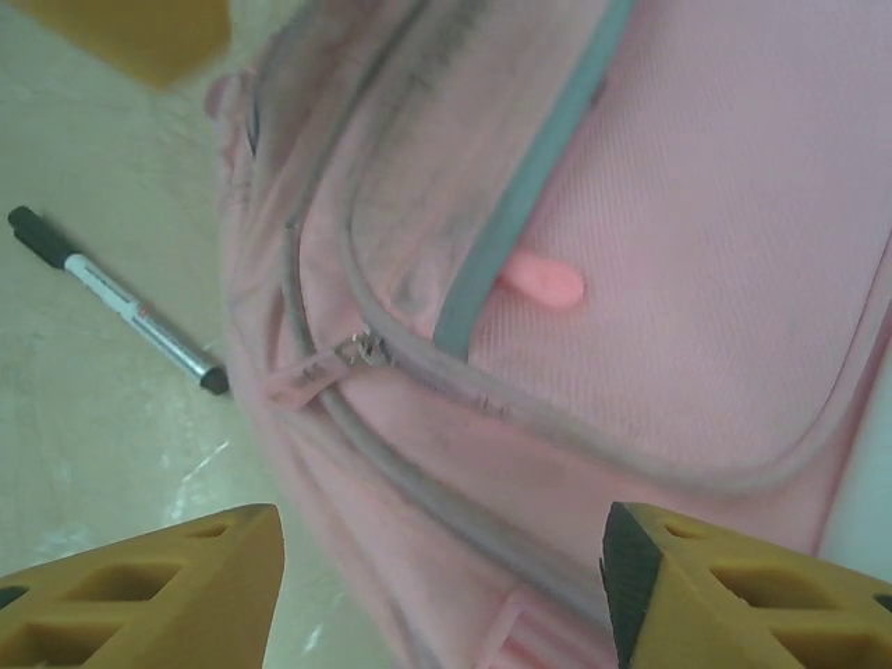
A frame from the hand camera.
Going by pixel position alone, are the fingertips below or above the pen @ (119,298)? below
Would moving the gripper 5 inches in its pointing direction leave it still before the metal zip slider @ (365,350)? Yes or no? no
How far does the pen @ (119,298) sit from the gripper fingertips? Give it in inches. 8.7
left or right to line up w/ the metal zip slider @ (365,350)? left
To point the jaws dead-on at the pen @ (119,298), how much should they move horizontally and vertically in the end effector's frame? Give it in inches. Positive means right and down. -5.9, 1.0
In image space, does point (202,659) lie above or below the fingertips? below
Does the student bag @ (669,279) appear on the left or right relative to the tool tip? right
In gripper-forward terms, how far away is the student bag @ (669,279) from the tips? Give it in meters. 0.078
